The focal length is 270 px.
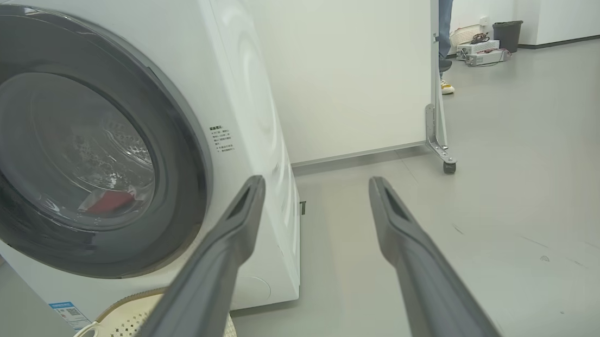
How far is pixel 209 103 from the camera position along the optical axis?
42.8 cm

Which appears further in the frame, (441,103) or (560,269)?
(441,103)

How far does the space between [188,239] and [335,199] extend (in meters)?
0.617

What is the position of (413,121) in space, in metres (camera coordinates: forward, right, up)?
(1.086, 0.465, 0.192)

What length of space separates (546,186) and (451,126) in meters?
0.660

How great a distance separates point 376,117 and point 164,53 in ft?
2.799

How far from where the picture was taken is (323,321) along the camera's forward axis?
57.8cm

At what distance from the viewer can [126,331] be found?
0.573 meters

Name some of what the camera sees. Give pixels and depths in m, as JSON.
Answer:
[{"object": "castor", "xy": [449, 167], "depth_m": 0.962}]

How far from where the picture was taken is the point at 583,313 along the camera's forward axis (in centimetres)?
45.0

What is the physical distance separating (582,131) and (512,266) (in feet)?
2.888

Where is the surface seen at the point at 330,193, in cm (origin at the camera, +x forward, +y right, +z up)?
(105.2, 12.2, -9.9)

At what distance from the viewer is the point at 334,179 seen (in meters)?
1.146

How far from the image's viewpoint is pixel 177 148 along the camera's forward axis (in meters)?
0.436

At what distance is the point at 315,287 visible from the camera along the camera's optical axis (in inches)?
26.32

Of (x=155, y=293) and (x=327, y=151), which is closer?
(x=155, y=293)

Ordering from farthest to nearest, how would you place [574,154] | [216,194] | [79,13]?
[574,154] > [216,194] > [79,13]

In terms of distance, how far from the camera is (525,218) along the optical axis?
0.696m
